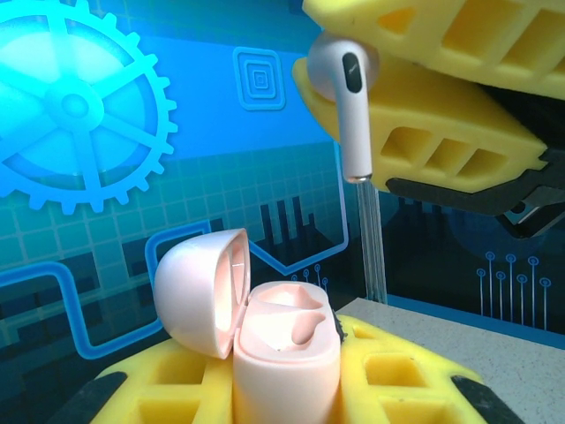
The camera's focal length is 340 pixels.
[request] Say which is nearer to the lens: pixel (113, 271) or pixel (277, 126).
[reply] pixel (113, 271)
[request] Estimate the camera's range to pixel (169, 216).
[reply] 550 mm
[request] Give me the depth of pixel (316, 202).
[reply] 775 mm
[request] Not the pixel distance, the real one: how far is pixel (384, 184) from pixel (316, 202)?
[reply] 683 mm
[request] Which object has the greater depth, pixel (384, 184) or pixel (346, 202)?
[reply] pixel (346, 202)
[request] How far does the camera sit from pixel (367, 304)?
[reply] 839 mm
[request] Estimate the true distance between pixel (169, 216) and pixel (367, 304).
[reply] 532 mm
